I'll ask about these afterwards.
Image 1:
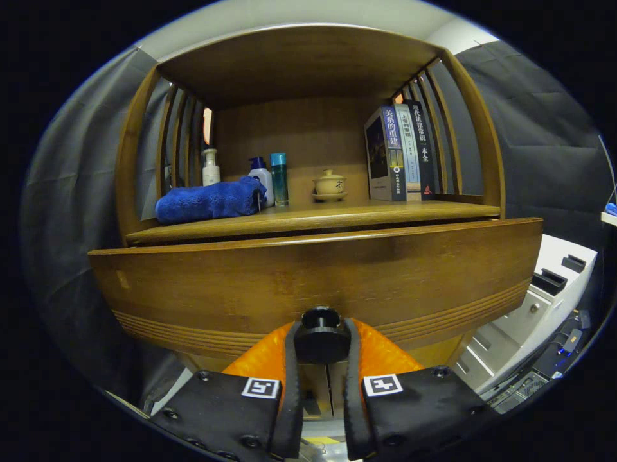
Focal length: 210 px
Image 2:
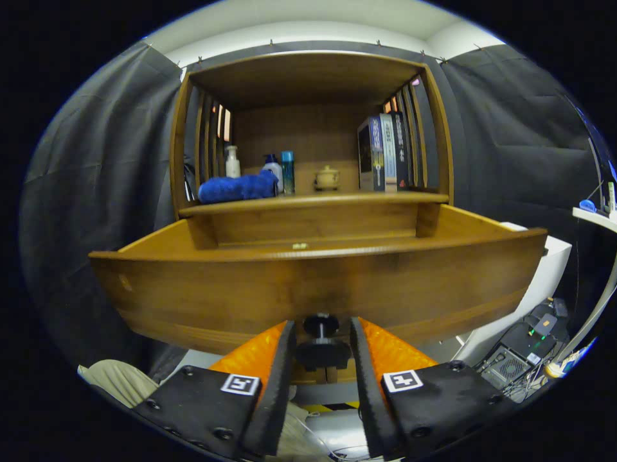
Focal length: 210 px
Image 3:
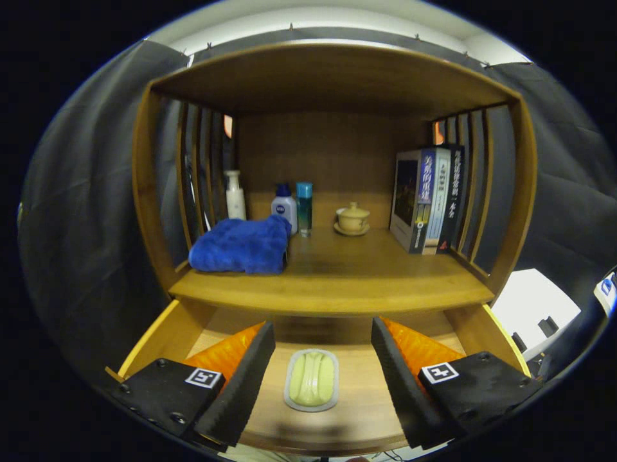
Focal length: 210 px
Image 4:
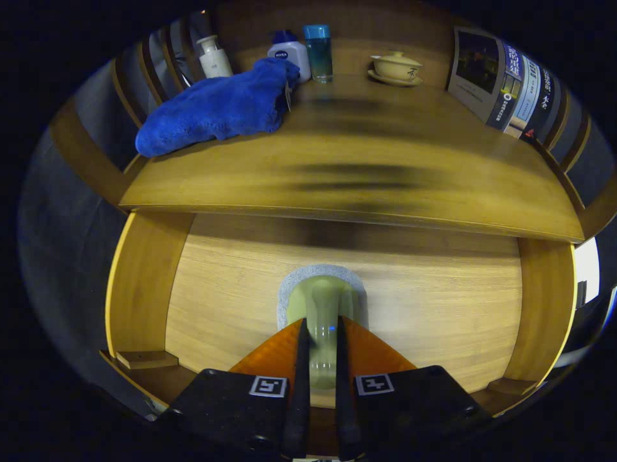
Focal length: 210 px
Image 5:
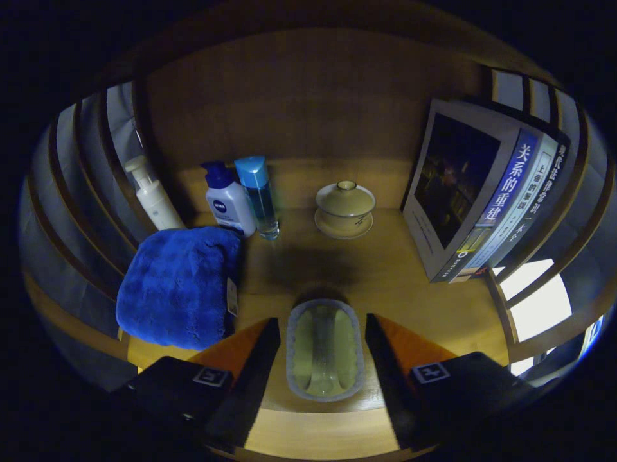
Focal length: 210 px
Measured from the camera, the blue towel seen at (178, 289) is 185 mm away.
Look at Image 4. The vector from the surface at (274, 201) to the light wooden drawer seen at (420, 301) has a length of 188 mm.
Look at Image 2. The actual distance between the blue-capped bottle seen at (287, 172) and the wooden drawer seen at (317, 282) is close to 516 mm.
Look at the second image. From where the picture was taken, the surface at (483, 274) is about 132 mm away.
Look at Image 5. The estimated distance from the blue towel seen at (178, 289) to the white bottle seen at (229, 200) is 137 mm.
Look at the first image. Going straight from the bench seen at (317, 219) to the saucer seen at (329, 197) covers 267 mm.
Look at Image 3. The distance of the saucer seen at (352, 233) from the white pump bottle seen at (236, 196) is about 290 mm.
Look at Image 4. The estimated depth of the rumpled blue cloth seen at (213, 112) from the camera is 127 mm.
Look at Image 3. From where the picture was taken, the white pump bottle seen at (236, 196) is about 465 mm away.
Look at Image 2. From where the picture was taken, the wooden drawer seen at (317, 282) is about 135 mm away.
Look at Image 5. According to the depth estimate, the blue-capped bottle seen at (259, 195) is 249 mm from the camera.
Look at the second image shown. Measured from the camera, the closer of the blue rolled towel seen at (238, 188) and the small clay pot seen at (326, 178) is the blue rolled towel.
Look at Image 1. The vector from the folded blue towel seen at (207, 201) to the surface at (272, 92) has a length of 408 mm.
